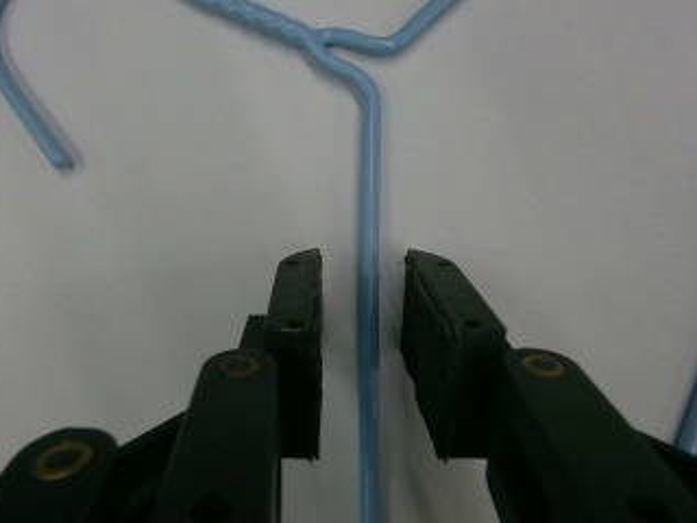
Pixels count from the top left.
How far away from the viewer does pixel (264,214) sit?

~112 mm

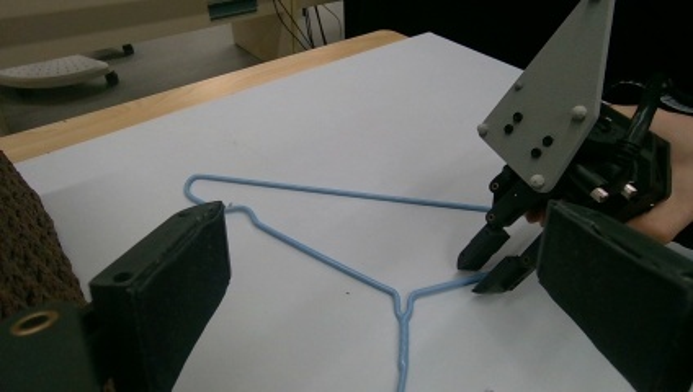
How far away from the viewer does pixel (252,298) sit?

~249 mm

